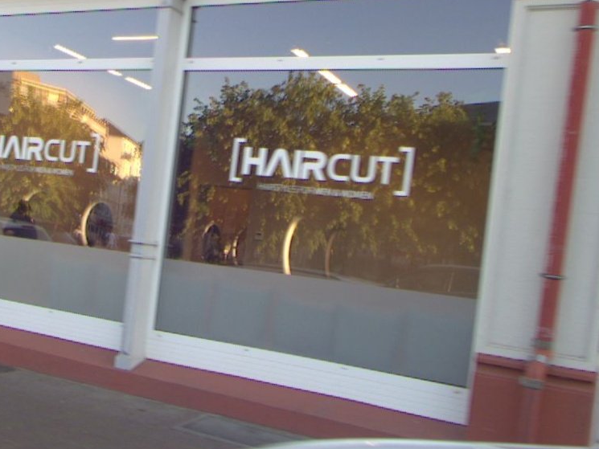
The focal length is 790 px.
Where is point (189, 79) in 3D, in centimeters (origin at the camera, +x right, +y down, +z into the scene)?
(-103, -128, 726)

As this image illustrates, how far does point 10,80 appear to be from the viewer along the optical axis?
9513 millimetres

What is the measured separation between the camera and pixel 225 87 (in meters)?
11.6

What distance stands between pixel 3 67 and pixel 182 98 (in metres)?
2.19

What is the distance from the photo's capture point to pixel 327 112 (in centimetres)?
1191

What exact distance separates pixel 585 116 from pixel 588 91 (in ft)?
0.55

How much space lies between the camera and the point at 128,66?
7.32m

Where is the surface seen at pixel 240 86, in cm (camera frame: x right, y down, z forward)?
(-89, -189, 1140)

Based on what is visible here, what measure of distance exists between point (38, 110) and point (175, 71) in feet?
12.9

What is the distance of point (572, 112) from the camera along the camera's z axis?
5.63 meters

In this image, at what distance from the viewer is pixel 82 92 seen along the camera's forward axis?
1104cm

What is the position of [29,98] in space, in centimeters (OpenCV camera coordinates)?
(-353, -160, 999)

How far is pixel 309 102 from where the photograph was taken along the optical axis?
1192 cm

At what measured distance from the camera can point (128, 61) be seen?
7.32m

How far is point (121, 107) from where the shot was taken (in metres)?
11.9
